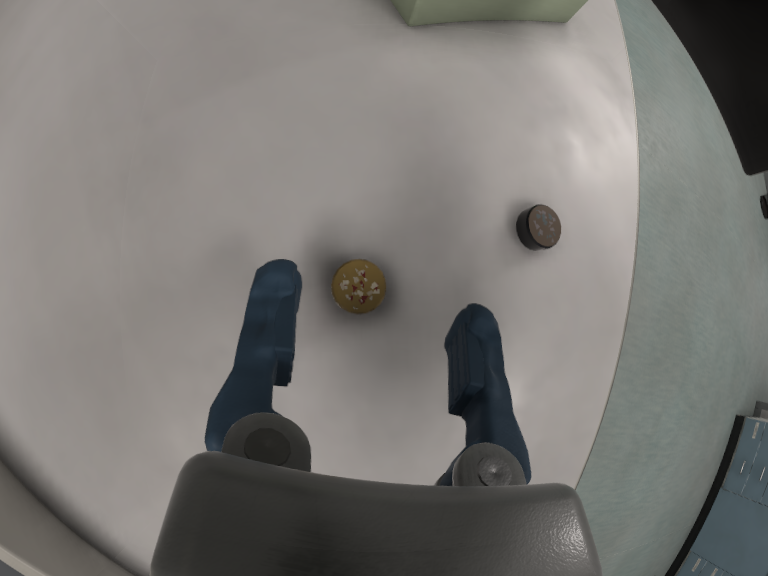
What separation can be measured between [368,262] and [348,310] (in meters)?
0.023

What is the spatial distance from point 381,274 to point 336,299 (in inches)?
0.91

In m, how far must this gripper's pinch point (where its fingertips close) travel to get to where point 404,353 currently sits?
0.051

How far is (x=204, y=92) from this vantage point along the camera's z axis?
0.151m

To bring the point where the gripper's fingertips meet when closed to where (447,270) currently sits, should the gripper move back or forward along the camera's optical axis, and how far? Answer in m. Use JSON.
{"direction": "forward", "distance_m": 0.048}

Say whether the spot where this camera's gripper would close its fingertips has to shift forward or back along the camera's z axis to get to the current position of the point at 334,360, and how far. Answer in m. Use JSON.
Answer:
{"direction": "forward", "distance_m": 0.037}

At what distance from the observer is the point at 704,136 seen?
1.303 metres

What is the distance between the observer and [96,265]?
13.9 cm

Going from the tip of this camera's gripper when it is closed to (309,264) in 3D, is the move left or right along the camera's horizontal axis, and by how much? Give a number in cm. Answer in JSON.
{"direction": "left", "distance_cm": 3.4}

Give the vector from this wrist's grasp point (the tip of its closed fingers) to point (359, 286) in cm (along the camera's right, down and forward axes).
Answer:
(-0.9, -0.8, 2.7)

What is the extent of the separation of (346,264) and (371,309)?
0.023 meters

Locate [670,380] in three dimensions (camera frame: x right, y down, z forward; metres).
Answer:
(1.352, 0.436, 1.138)

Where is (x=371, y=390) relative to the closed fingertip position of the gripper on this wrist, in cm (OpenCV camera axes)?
(-0.4, 4.4, 4.0)

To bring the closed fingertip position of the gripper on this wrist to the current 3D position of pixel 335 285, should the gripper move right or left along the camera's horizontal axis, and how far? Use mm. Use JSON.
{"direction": "left", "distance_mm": 19}

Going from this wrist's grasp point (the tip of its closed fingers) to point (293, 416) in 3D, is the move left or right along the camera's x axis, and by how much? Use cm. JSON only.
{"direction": "left", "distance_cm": 4.3}

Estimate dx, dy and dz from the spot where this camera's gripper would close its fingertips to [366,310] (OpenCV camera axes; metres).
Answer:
(-0.006, 0.003, 0.027)

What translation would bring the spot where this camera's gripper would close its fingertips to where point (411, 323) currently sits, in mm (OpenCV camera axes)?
(16, 10, 44)

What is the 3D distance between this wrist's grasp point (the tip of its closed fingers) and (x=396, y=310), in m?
0.044

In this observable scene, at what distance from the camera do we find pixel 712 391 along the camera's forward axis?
1229mm

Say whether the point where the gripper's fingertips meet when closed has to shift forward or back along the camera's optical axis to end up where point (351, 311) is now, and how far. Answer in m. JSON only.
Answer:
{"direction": "forward", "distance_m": 0.027}
